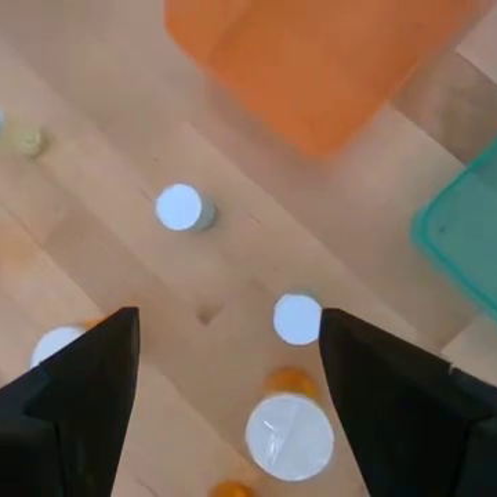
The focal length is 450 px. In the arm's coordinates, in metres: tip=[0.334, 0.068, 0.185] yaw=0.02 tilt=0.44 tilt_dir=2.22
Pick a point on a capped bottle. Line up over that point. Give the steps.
Capped bottle: pixel (297, 319)
Where the gripper would land: (291, 273)
Gap right in the image ≈ 0.007 m
Gap up in the image ≈ -0.021 m
Image right, in the arm's axes = (cos(yaw), sin(yaw)) = (cos(0.02), sin(0.02)) = (1.000, 0.020)
Image up, in the arm's axes = (-sin(yaw), cos(yaw)) = (-0.020, 1.000)
Move = gap right * image right + gap up * image up = 0.007 * (1.000, 0.020) + (-0.021) * (-0.020, 1.000) = (0.007, -0.021) m
Target = tip + move = (0.334, 0.068) + (0.007, -0.021) = (0.341, 0.047) m
Length of the move = sqrt(0.007^2 + (-0.021)^2) = 0.022 m
Already lined up (within 0.02 m)? 0.022 >= 0.02, so no
